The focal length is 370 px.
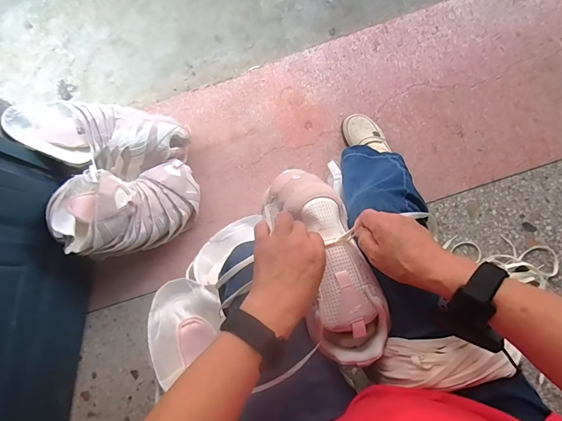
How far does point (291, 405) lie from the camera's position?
42.8 centimetres

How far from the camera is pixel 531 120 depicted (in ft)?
3.09

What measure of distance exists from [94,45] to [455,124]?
3.799 ft

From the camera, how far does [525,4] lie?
1045 mm

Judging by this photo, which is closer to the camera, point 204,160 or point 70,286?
point 70,286

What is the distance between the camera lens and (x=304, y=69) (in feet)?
3.41

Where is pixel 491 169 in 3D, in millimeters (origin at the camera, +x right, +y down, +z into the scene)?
(518, -100, 919)

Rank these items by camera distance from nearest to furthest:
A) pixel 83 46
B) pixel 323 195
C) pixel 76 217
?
pixel 323 195 → pixel 76 217 → pixel 83 46

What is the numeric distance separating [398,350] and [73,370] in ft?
2.72

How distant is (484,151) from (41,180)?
1043 millimetres

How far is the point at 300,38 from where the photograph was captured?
1092 mm

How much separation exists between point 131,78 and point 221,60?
289 mm

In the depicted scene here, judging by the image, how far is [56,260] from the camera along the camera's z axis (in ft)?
2.72

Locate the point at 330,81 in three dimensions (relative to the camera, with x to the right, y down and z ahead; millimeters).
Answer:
(135, -354, 1024)

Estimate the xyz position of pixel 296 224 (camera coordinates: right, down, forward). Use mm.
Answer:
(17, 16, 424)

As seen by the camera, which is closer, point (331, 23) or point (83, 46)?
point (331, 23)

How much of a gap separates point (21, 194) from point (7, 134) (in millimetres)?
186

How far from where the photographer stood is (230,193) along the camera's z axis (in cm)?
97.0

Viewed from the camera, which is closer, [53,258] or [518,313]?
[518,313]

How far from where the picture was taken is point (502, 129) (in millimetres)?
936

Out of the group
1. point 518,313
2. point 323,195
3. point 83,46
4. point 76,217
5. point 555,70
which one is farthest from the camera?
point 83,46

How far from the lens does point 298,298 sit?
1.197 feet

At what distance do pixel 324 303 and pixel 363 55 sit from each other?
0.81 m
